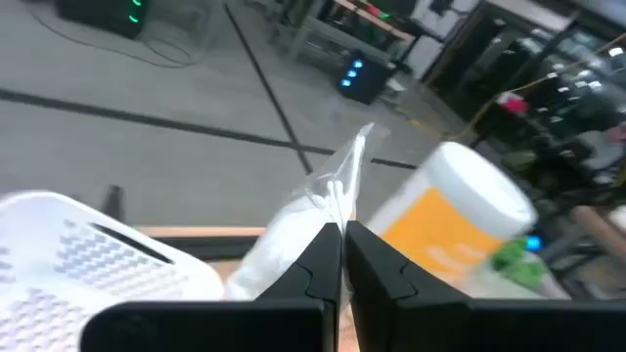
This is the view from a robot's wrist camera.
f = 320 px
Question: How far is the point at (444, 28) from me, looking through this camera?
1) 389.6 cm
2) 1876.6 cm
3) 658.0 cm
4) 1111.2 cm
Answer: 1)

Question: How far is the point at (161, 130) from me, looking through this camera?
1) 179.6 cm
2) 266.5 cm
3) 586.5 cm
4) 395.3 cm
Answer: 1)

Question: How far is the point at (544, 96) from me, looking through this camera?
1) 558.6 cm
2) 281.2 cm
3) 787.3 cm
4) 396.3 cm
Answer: 4)

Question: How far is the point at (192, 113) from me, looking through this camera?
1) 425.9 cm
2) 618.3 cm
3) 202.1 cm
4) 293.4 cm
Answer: 3)

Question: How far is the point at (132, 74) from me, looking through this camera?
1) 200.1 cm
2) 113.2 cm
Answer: 1)

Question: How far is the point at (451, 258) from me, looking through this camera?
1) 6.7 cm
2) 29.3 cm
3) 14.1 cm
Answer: 2)

